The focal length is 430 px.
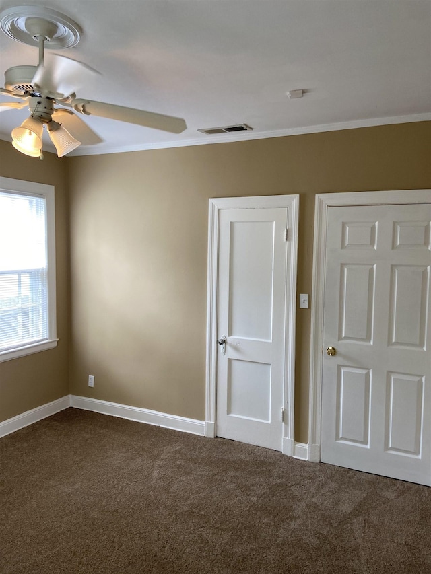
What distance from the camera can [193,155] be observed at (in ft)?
12.0

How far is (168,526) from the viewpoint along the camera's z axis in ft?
8.36

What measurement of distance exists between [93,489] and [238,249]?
2080 mm

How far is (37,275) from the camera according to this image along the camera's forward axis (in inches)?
158

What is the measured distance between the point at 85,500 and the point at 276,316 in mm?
1890

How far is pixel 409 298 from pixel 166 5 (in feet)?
7.78

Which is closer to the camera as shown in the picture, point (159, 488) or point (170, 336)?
point (159, 488)

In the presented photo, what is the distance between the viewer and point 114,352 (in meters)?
4.20

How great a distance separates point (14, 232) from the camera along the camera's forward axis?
3.74m

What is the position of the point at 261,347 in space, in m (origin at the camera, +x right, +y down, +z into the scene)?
(0.38, 0.50, 3.52)

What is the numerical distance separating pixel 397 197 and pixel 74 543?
2.97 m

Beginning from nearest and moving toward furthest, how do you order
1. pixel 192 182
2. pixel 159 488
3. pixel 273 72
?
1. pixel 273 72
2. pixel 159 488
3. pixel 192 182

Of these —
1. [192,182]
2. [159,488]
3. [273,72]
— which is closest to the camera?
[273,72]

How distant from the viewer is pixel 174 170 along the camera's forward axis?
12.3 ft

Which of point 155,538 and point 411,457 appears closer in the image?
point 155,538

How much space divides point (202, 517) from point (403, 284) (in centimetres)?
205

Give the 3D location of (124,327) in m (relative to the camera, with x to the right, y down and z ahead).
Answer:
(-0.88, 0.39, 4.12)

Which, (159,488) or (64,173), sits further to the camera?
(64,173)

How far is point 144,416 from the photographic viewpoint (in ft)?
13.3

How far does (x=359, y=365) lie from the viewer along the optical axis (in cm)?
319

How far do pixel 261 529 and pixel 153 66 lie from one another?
8.70 ft

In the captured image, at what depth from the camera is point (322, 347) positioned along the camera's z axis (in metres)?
3.29

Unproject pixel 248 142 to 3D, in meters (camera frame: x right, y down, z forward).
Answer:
(0.26, -1.16, 3.44)
